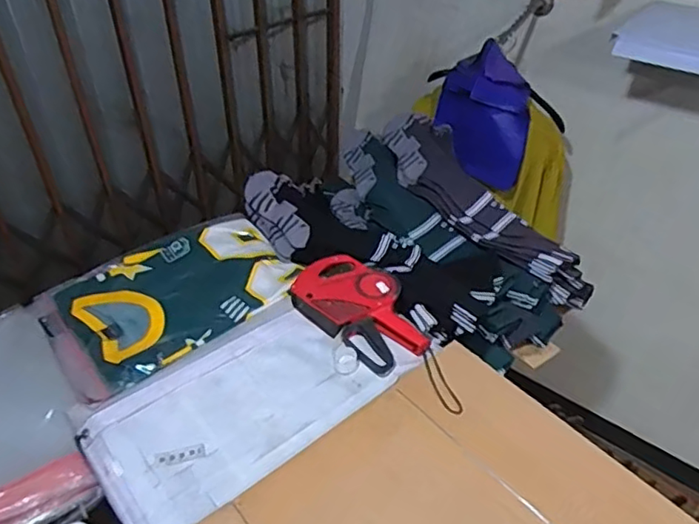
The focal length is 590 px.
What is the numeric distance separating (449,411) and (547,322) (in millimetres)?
386

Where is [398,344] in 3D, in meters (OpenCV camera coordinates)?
(0.070, 0.119, 0.856)

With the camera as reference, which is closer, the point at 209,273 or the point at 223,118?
the point at 209,273

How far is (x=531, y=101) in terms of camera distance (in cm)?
145.6

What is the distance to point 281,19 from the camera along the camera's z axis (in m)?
2.122

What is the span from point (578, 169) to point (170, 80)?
1.322 metres

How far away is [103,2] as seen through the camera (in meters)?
1.757

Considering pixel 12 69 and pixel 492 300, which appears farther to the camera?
pixel 12 69

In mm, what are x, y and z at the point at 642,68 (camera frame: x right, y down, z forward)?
(767, -507, 1553)

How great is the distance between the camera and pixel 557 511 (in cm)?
65.9

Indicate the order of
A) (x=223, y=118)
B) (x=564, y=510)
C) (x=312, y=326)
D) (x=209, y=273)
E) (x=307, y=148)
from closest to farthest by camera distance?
(x=564, y=510) → (x=312, y=326) → (x=209, y=273) → (x=223, y=118) → (x=307, y=148)

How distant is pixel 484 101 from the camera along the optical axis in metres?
1.444

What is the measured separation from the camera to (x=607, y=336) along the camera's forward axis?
1.846m

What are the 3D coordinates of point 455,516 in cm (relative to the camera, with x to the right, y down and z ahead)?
(11.7, 28.3, 66.0)

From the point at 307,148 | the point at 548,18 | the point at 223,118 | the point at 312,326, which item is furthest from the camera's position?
the point at 307,148

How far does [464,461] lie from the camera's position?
0.712 metres

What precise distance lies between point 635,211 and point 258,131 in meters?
1.344

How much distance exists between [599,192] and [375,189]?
854 mm

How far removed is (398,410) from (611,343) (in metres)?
1.302

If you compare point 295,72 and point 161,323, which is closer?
point 161,323

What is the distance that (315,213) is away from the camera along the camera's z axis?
1.134m

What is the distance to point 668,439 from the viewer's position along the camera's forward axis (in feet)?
5.978

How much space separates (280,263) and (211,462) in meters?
0.401
